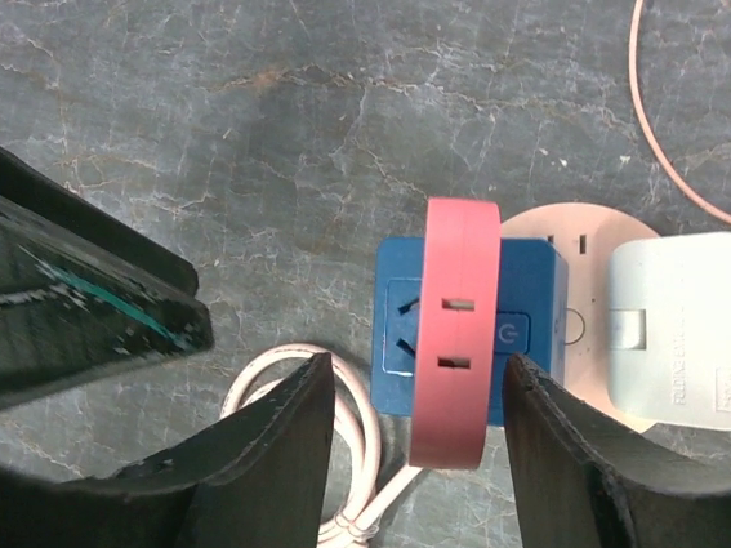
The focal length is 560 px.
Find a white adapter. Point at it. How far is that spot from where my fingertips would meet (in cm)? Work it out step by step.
Where the fingertips would meet: at (418, 363), depth: about 15.0 cm
White adapter: at (694, 319), depth: about 18.9 cm
Forward = object depth - fingertip depth = 18.9 - 15.0 = 3.9 cm
Right of the fingertips: about 9.4 cm
Down from the fingertips: about -1.1 cm
Straight-line distance = sqrt(forward^2 + right^2 + down^2) = sqrt(3.9^2 + 9.4^2 + (-1.1)^2) = 10.2 cm
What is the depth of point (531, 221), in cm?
23.2
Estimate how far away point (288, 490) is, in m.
0.096
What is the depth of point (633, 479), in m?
0.066
